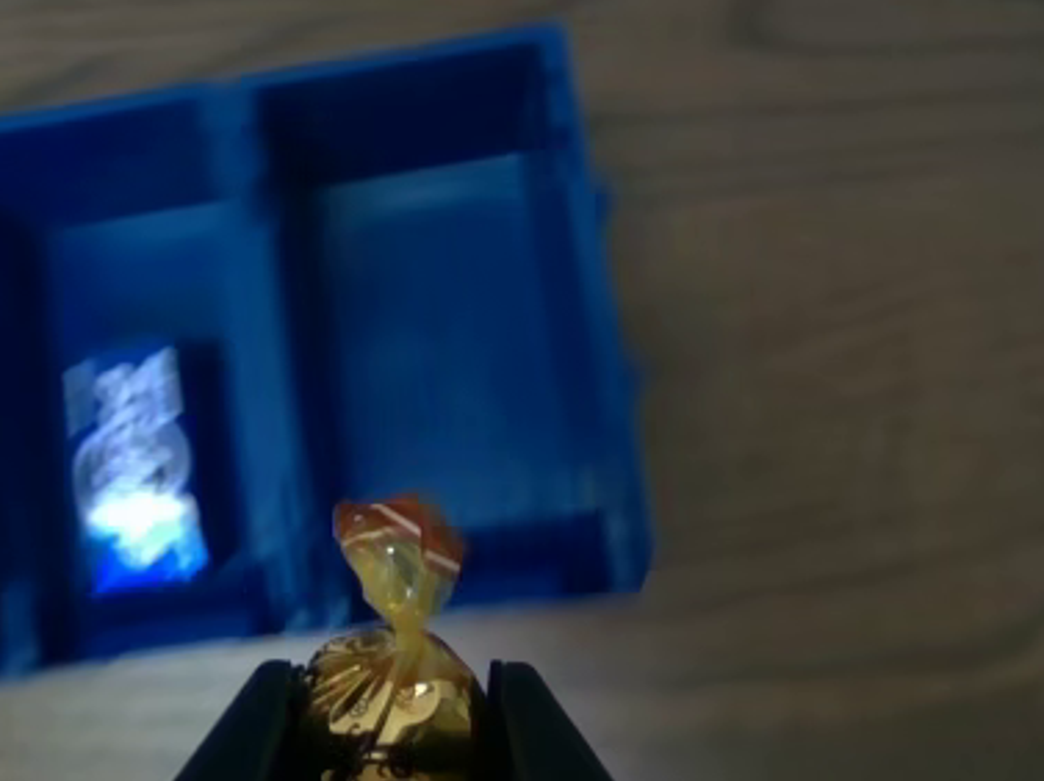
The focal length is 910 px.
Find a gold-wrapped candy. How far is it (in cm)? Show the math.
Location: (397, 699)
Opposite edges: (308, 689), (480, 689)
Size in the image = 480 - 308 = 172 px
Actual size ~ 1.6 cm
Depth = focal length * actual size / size in the image = 910 * 1.6 / 172 = 8.5 cm
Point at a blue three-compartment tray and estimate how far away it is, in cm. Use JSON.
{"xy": [322, 220], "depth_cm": 33.6}
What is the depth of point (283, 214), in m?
0.274
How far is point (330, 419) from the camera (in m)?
0.317
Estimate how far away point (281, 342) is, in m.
0.250
